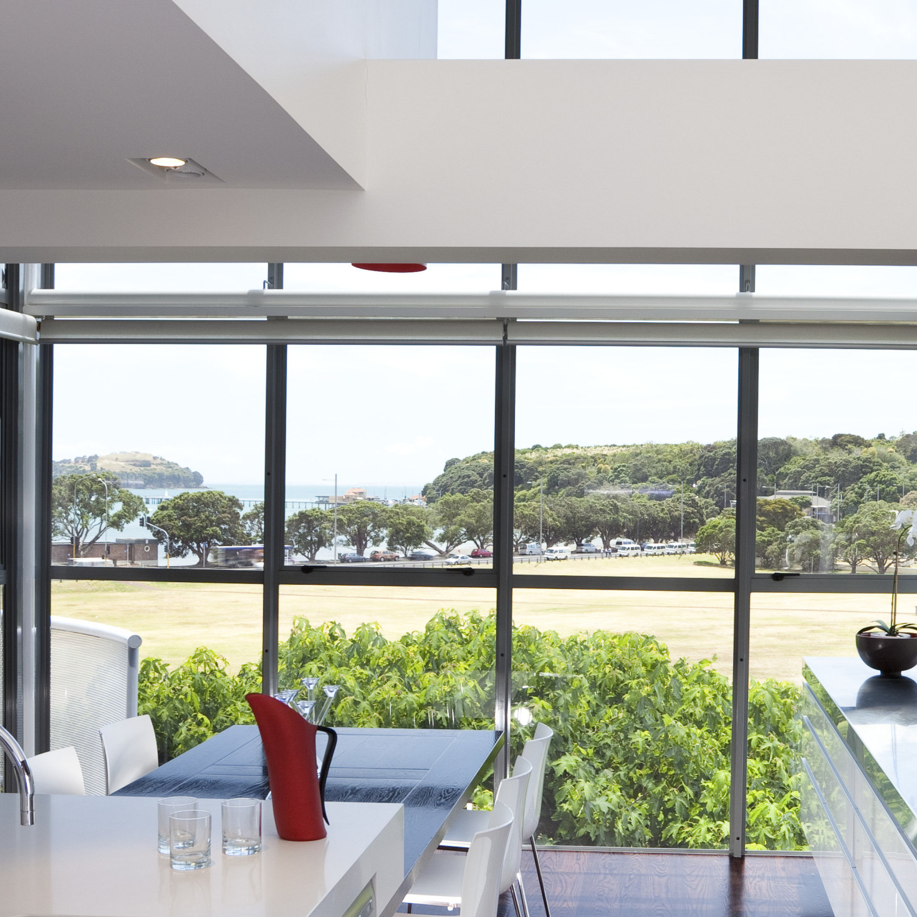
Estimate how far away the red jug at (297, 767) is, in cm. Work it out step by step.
Endpoints: (271, 695), (304, 841)
True size ≈ 29.2 cm
Size in the image = √((304 - 271)² + (841 - 695)²) = 150 px
Focal length ≈ 1320 px
Distance = focal length · true size / size in the image = 1320 · 29.2 / 150 = 257.0 cm
